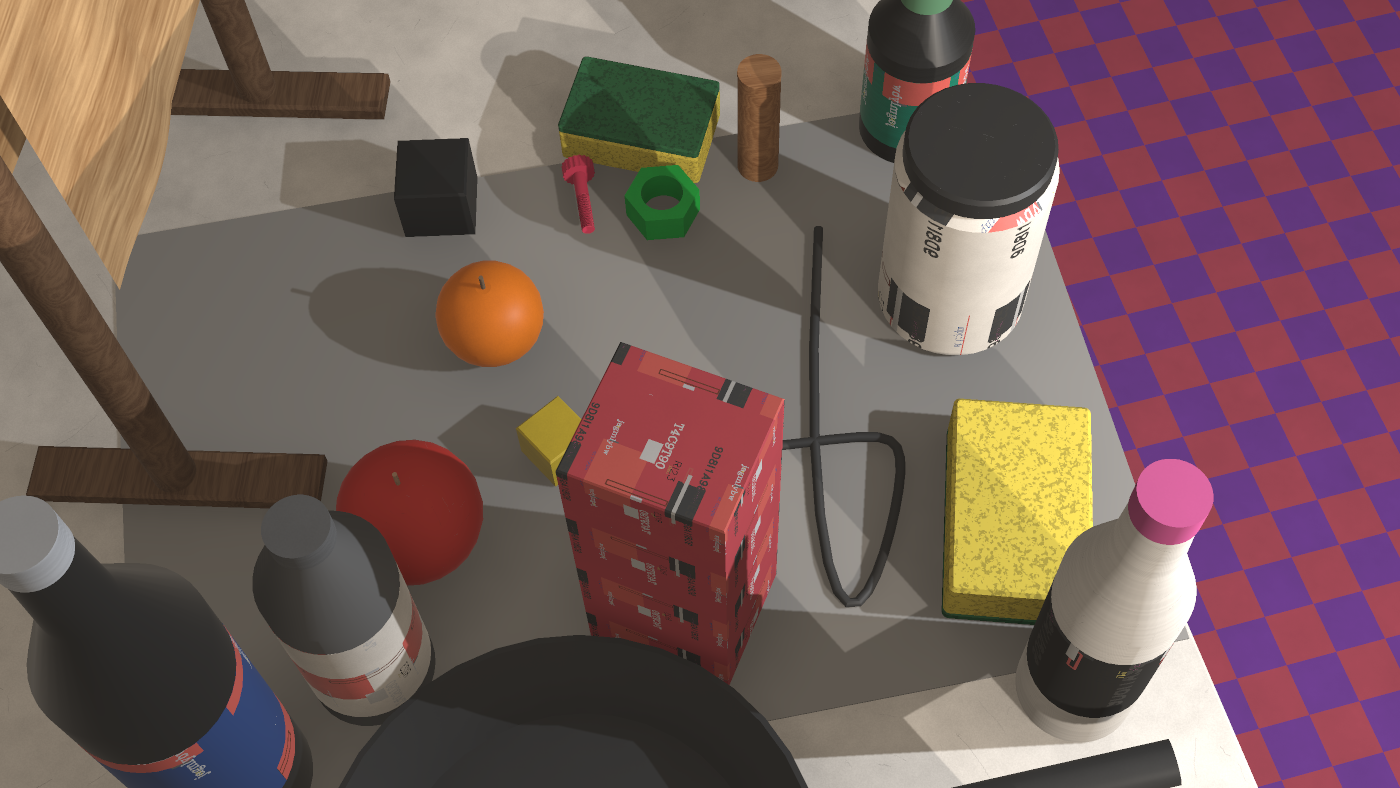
Tell me the distance from the viewpoint to the cylinder at pixel (758, 117). Round it. Say it as you would aloud.
Answer: Ninety-seven centimetres.
Depth estimate for pixel (1146, 651), please. Round it. Say it as you would aloud.
Answer: Seventy-five centimetres.
What is the true 3D distance from pixel (1065, 268) to pixel (1146, 651)? Round it. Say it as you would aloud.
Answer: One hundred ten centimetres.
Which has the larger depth value, the cube at pixel (436, 187) or the bottle at pixel (341, 610)?
Answer: The cube.
Now determine: pixel (245, 470) or pixel (1294, 421), which is farther from the camera?
Answer: Pixel (1294, 421).
Which one is farther, camera-wise: pixel (243, 11) or pixel (1065, 268)?
Answer: Pixel (1065, 268).
